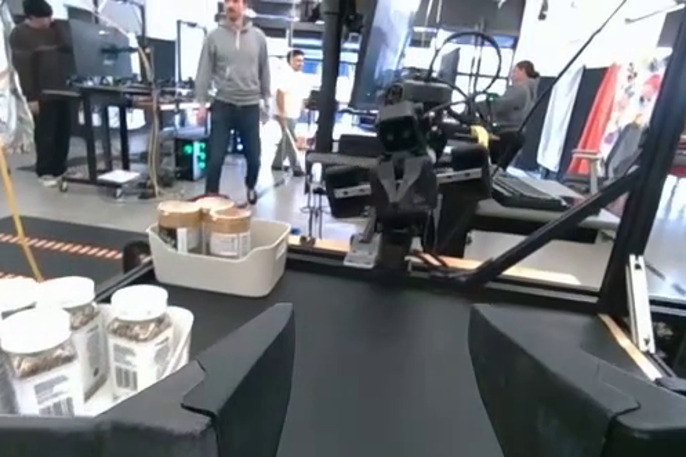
Q: Robot, how far forward along the gripper's pointing direction is the white lid seen at x=35, y=330 from your fingertips in inches?
A: 7.3 inches.
Q: sideways + vertical offset from gripper axis to the white lid seen at x=35, y=330
Report lengths in inches.
A: Left by 9.1 inches / down by 4.2 inches.
